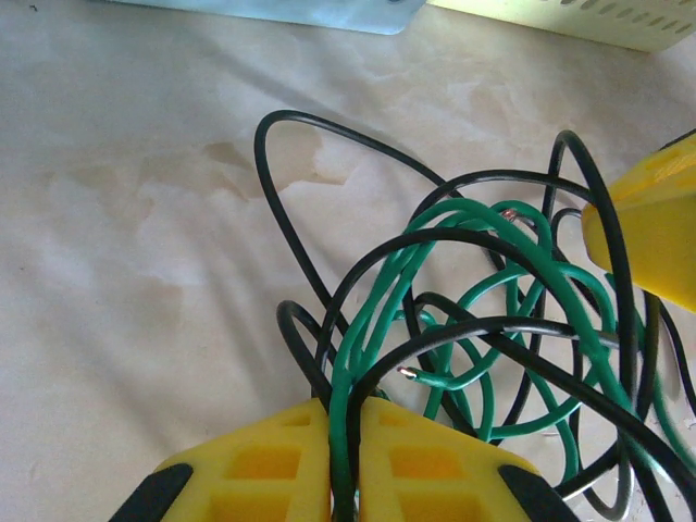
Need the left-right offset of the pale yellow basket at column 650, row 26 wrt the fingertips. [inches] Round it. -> right 7 in
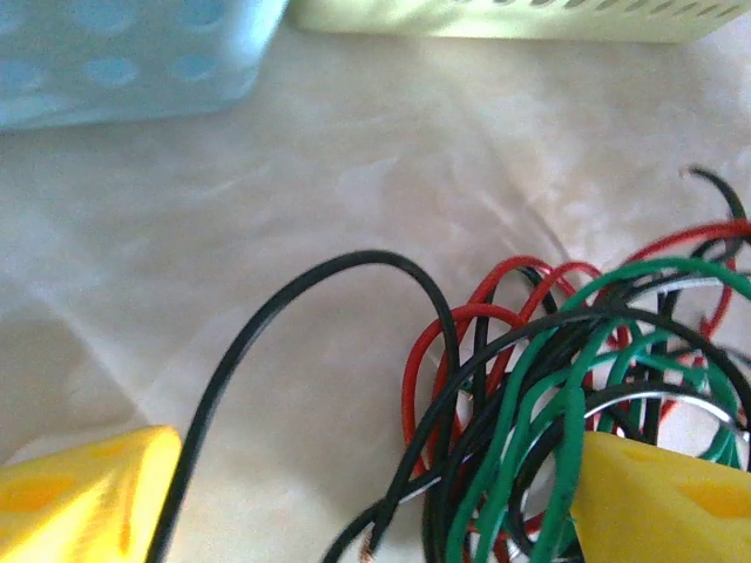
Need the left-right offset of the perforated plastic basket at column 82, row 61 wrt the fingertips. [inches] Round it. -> left 2 in
